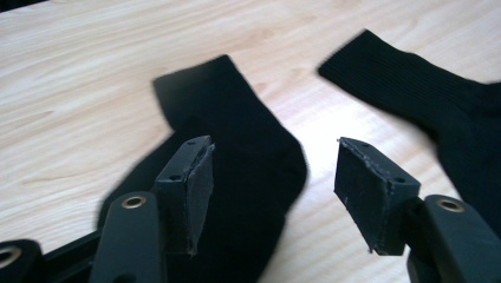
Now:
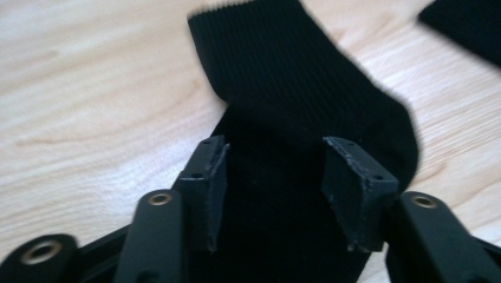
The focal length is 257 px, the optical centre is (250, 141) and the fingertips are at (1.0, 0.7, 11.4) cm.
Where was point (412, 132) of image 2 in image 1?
[303, 159]
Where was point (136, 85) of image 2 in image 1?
[114, 132]
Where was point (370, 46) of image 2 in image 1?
[285, 93]
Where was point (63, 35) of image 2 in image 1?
[56, 99]
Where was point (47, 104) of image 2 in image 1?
[45, 151]
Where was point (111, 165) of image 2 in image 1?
[96, 192]
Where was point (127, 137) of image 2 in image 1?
[107, 171]
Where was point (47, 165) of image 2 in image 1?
[47, 196]
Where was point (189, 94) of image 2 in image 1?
[154, 136]
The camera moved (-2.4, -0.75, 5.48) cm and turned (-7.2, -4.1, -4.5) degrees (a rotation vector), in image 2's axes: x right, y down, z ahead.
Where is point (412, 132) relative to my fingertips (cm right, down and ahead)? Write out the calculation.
Match in image 1: (303, 159)
Lens distortion: small
Corrected for the turn = (303, 159) rotated by (7.2, 4.1, 4.5) degrees = (322, 132)
Disparity in x = 322 - 412 = -90 px
Pixels from centre = 322 - 250 = 72 px
Depth = (focal length * move right - pixels from centre * move ahead) / disparity = (257 * (-2.4) - 72 * 5.48) / (-90) = (-616.8 - 394.56) / (-90) = -1011.36 / (-90) = 11.2 cm
Right of the camera = (x - centre x) * depth / focal length = (412 - 250) * 11.2 / 257 = 7.1 cm
Down from the camera = (y - centre y) * depth / focal length = (132 - 141) * 11.2 / 257 = -0.4 cm
Offset = (right, down, depth) - fingertips = (7.1, -0.4, 11.2) - (1.0, 0.7, 11.4) = (6.1, -1.1, -0.2) cm
Between the fingers? no
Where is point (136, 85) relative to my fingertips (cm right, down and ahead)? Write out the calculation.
Match in image 1: (114, 132)
Lens distortion: small
Corrected for the turn = (114, 132) rotated by (7.2, 4.1, 4.5) degrees = (137, 90)
Disparity in y = 90 - 85 = 5 px, too small to triangulate
Depth ≈ 14.6 cm
Right of the camera = (x - centre x) * depth / focal length = (136 - 250) * 14.6 / 257 = -6.5 cm
Down from the camera = (y - centre y) * depth / focal length = (85 - 141) * 14.6 / 257 = -3.2 cm
Offset = (right, down, depth) - fingertips = (-6.5, -3.2, 14.6) - (1.0, 0.7, 11.4) = (-7.5, -3.9, 3.2) cm
Between the fingers? no
